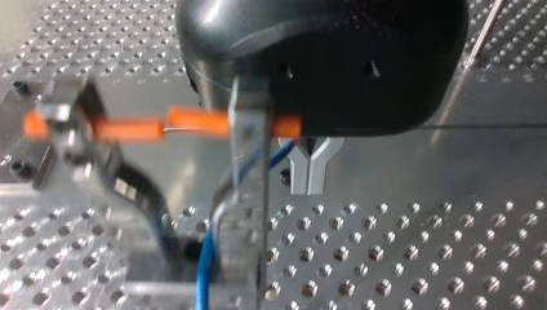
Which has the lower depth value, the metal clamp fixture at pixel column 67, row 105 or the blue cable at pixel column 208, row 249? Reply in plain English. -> Between the metal clamp fixture at pixel column 67, row 105 and the blue cable at pixel column 208, row 249, the one that comes first in depth is the metal clamp fixture.
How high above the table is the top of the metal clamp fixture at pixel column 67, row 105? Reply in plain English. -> Measured up from the table, the highest point of the metal clamp fixture at pixel column 67, row 105 is at 6.7 in.
